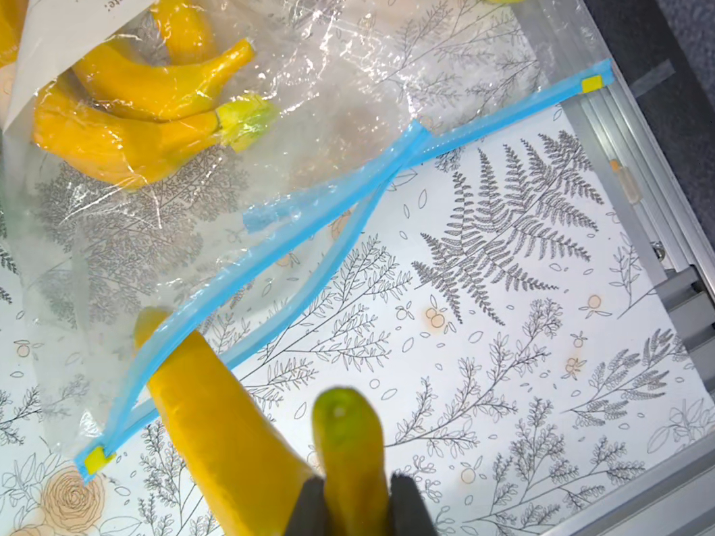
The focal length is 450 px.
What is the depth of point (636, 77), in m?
0.35
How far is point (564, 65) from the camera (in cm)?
31.4
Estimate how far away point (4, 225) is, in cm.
29.8
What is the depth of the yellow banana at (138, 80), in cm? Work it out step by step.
Real size ≈ 7.6 cm
Edge pixels: (82, 81), (227, 80)
Size in pixels = √((227 - 82)² + (81 - 80)²) = 145 px
Depth = focal length × real size / size in pixels = 450 × 7.6 / 145 = 23.6 cm
